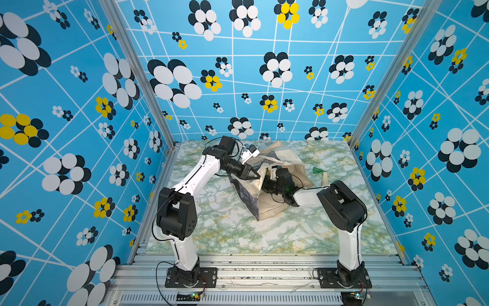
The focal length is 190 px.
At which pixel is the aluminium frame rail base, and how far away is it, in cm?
(242, 279), 76.3 cm
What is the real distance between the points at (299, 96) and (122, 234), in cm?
107.6
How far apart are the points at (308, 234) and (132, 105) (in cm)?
101.2
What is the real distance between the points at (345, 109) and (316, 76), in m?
0.28
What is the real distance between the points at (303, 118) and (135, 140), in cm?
90.8
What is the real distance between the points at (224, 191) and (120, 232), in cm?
48.7
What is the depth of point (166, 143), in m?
1.22
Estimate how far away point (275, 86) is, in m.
0.98
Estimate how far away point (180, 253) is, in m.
0.57
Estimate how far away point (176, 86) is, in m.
0.96
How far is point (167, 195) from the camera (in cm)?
48.7
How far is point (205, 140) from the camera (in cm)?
125.3
